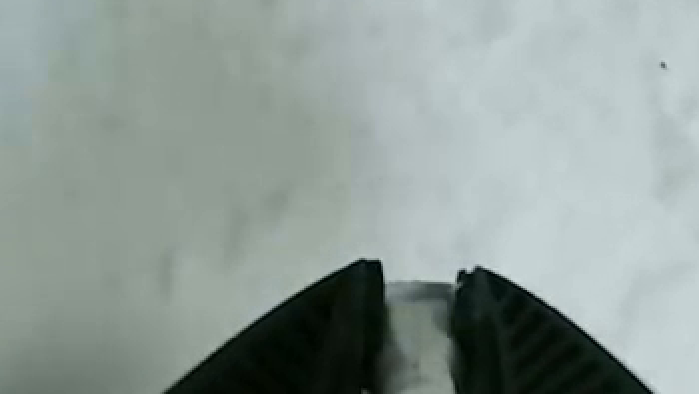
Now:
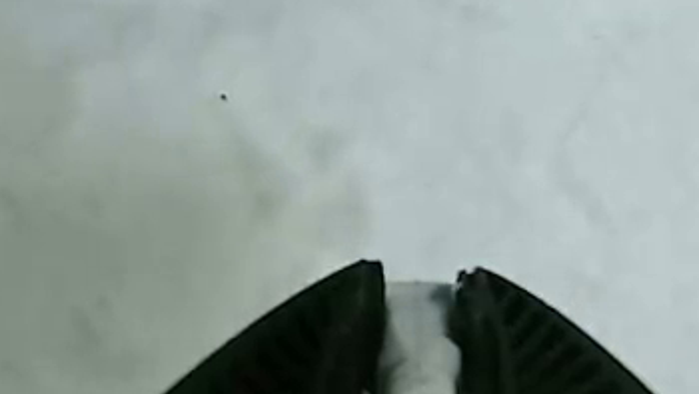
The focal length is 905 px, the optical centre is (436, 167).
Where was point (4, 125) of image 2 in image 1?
[434, 18]
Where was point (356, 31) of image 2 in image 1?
out of view
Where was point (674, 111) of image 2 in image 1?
out of view
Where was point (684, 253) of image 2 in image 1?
out of view
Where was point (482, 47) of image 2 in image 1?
out of view
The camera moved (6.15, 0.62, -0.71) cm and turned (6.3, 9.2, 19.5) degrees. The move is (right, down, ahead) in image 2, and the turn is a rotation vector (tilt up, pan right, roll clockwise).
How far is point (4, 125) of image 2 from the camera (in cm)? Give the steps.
Match in image 1: (434, 18)
Lens distortion: small
Without the rotation = (434, 18) rotated by (-6.3, -9.2, -19.5) degrees = (257, 149)
Shift in x = 257 − 4 = 253 px
Pixels from centre = 257 − 436 = -179 px
Depth = (focal length × move right − pixels from centre × move ahead) / shift = (905 × 6.15 − (-179) × (-0.71)) / 253 = (5565.75 − 127.09) / 253 = 5438.66 / 253 = 21.5 cm
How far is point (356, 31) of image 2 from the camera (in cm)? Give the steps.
Match in image 1: out of view, so can't triangulate
Estimated depth ≈ 23.5 cm
